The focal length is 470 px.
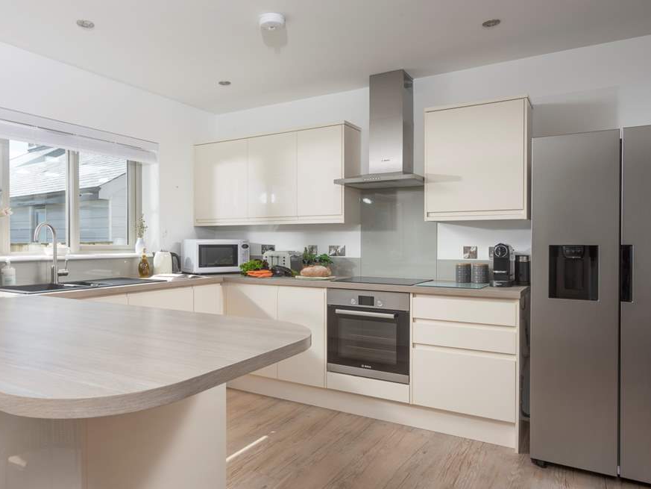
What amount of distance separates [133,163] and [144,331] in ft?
9.88

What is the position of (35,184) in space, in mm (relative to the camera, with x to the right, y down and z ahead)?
(-2031, -422, 3156)

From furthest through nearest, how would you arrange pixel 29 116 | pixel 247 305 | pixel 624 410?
pixel 247 305 → pixel 29 116 → pixel 624 410

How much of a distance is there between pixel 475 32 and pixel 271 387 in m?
2.78

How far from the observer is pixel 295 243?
4145 millimetres

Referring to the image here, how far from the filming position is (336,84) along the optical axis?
3.76m

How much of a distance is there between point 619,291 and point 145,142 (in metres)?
3.36

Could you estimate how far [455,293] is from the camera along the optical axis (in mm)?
2919

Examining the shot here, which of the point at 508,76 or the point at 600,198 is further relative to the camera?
the point at 508,76

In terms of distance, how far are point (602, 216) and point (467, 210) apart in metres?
0.80

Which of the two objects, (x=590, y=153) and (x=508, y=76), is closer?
(x=590, y=153)

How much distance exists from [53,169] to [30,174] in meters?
0.18

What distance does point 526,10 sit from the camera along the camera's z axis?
8.57 ft

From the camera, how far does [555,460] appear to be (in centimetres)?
260

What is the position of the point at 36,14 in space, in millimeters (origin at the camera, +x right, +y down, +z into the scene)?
(-1550, -1230, 2415)

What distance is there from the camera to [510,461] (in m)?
2.69

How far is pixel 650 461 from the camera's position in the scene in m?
2.42

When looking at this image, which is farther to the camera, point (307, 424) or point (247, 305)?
point (247, 305)

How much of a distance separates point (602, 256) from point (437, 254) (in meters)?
1.20

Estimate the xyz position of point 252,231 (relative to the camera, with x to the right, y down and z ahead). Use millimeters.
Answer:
(-684, -117, 4352)

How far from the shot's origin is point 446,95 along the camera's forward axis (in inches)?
141

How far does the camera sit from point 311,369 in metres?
3.38

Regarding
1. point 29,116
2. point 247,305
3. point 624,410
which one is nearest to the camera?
point 624,410
